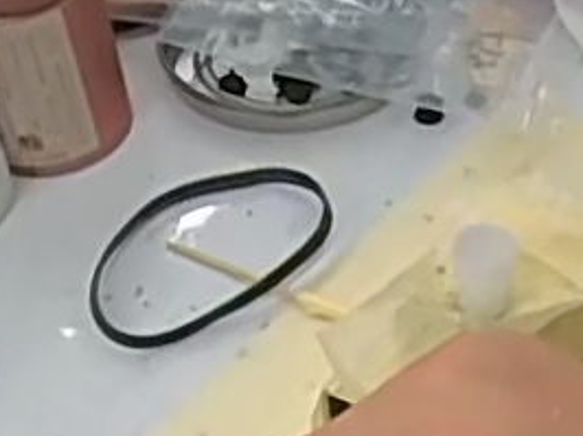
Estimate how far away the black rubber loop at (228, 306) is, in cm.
34.0
